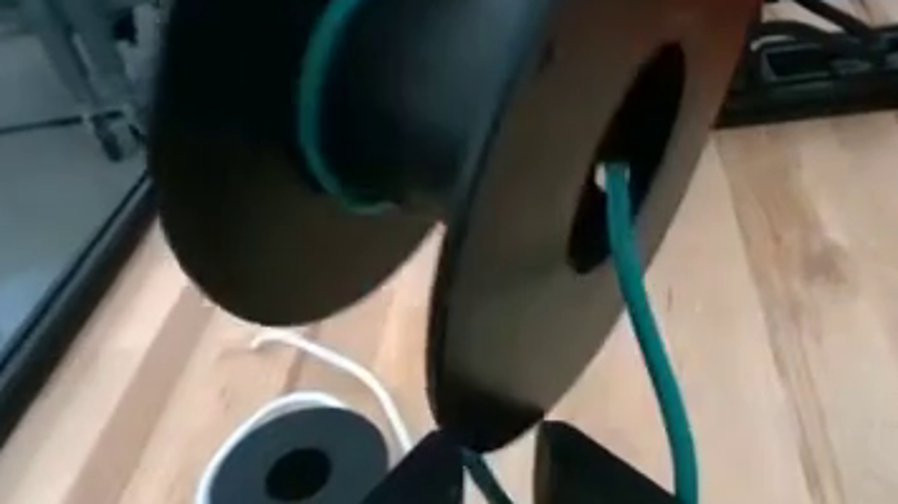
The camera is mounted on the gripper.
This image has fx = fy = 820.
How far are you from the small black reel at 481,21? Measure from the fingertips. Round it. approx. 0.06 meters
